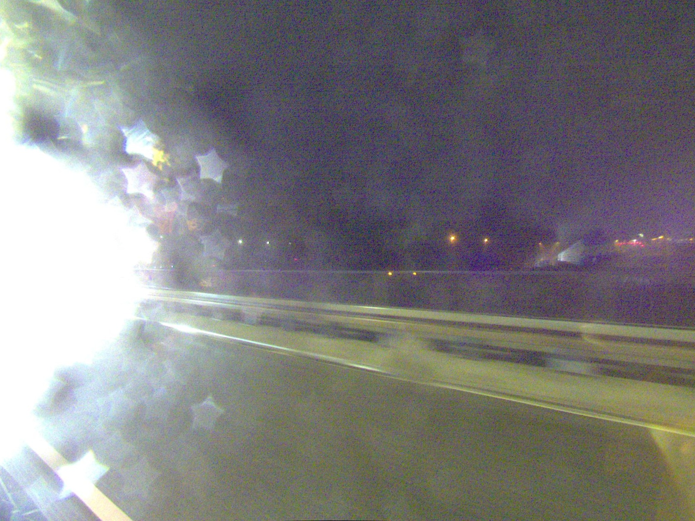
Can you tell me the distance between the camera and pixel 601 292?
739 cm

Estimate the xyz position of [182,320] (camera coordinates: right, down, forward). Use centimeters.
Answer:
(-431, 151, 1119)

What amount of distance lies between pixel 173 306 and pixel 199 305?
6.87 feet

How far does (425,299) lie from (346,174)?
7772mm

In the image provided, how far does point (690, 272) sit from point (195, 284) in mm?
15885

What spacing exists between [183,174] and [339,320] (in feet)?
15.8

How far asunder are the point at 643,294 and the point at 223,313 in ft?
27.9

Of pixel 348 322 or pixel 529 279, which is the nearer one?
pixel 348 322

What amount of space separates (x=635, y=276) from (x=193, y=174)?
707 centimetres

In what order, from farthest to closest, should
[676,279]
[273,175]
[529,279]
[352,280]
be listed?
1. [352,280]
2. [529,279]
3. [676,279]
4. [273,175]

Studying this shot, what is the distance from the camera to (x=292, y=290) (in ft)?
41.9

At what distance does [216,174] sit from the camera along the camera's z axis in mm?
2698

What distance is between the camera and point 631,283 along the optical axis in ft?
23.1

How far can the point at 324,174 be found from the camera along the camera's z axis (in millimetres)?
2356

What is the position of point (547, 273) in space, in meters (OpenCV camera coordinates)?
(3.62, 0.24, 7.97)

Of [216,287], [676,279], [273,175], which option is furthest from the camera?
[216,287]

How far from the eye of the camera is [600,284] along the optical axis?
735 cm

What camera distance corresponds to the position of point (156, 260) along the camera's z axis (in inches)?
2502

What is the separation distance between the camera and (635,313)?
706 cm

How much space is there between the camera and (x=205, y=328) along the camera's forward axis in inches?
389

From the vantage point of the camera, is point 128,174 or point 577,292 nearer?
point 128,174

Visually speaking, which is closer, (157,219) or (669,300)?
(669,300)

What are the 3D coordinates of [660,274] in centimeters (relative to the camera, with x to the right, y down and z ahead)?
(487, 21, 686)
